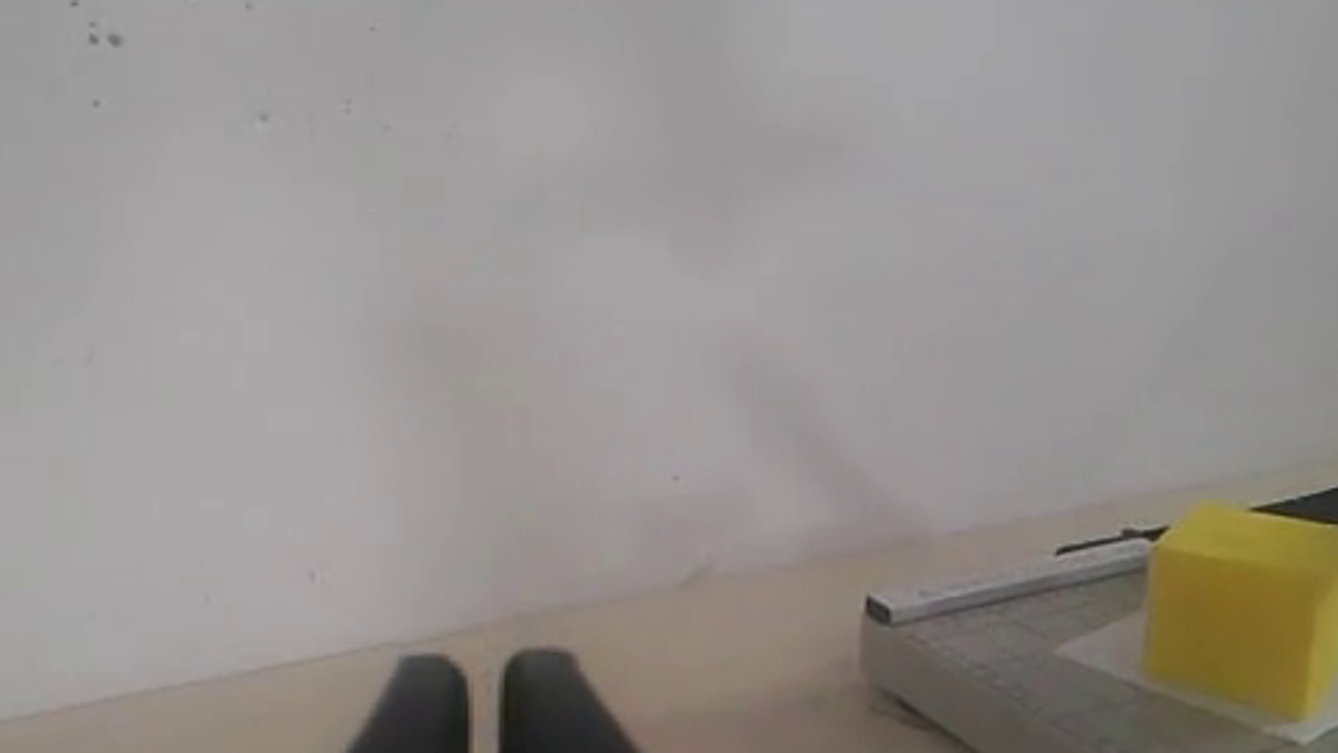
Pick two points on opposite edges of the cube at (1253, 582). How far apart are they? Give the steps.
True size ≈ 8.4 cm
Edge pixels: (1231, 703), (1266, 514)
Size in pixels = sqrt((1266 - 1231)^2 + (703 - 514)^2) = 192 px
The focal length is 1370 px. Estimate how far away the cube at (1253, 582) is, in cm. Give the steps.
Distance = focal length * true size / size in pixels = 1370 * 8.4 / 192 = 59.9 cm
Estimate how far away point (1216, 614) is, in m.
0.56
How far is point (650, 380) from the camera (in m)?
0.76
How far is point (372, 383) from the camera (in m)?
0.71
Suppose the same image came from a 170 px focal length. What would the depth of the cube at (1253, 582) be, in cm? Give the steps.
Distance = focal length * true size / size in pixels = 170 * 8.4 / 192 = 7.4 cm
